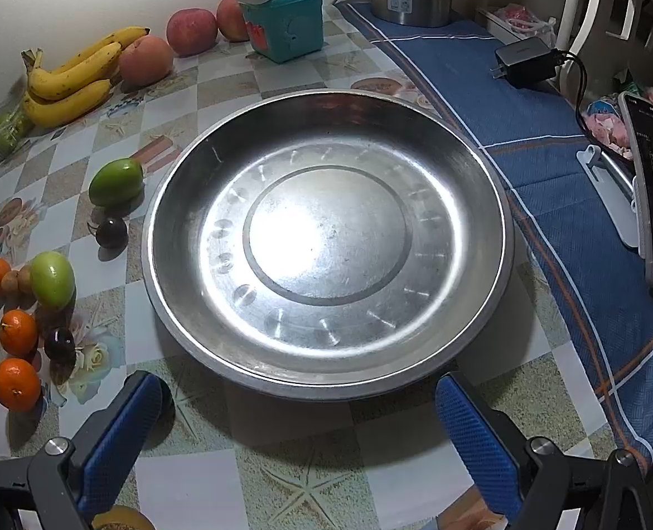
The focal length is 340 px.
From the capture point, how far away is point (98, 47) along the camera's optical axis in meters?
0.329

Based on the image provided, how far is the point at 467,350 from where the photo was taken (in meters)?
0.183

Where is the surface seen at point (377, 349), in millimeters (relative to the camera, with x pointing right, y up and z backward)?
(29, -47, -186)

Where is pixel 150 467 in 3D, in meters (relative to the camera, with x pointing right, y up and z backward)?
(-0.101, -0.118, -0.154)

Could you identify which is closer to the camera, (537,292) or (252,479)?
(252,479)

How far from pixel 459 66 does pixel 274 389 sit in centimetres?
39.4

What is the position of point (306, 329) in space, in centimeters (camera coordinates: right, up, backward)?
(-1.1, -3.7, -19.5)

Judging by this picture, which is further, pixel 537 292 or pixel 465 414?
pixel 537 292

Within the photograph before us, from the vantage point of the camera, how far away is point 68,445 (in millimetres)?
57

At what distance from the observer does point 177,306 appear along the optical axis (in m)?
0.176

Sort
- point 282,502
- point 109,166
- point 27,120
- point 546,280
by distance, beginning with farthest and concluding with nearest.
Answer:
1. point 27,120
2. point 109,166
3. point 546,280
4. point 282,502

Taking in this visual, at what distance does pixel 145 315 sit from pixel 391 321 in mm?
159

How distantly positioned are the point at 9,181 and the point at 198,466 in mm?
445

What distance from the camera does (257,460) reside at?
15.9 centimetres

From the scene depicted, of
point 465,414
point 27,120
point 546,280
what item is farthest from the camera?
point 27,120

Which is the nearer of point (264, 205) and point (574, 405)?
point (574, 405)

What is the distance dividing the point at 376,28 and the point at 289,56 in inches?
5.93

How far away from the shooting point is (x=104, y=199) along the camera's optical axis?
9.33 inches

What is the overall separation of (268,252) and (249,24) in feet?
0.980

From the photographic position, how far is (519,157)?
0.847 ft

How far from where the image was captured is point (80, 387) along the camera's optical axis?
0.179m

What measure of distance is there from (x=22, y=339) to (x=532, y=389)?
1.152ft

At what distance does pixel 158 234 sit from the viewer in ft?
0.660
